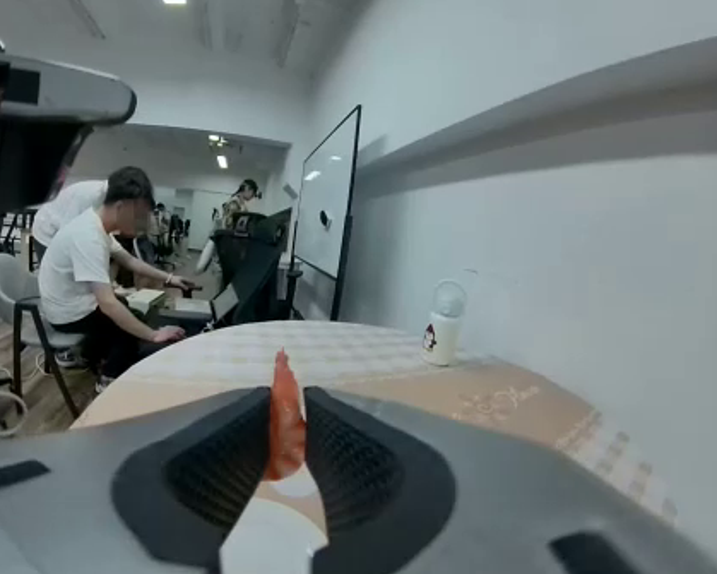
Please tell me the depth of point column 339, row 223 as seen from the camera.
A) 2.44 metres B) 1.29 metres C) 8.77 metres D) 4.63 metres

B

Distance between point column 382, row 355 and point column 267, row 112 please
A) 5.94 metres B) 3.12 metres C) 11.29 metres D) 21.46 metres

B

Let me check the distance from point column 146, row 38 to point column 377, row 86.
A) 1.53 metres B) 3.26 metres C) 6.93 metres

B

